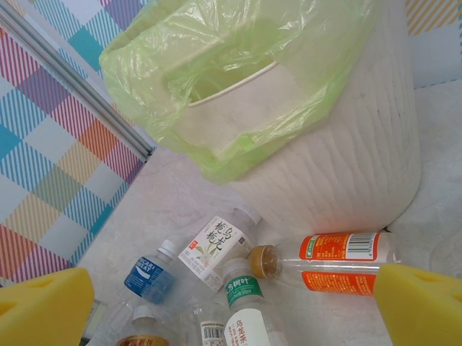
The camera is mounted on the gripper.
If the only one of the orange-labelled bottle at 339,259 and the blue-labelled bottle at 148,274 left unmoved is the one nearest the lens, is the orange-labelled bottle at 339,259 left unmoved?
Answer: yes
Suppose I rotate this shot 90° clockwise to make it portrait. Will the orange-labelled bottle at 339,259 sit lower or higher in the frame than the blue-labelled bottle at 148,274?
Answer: lower
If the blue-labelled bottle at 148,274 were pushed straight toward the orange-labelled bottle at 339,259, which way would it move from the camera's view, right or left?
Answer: right
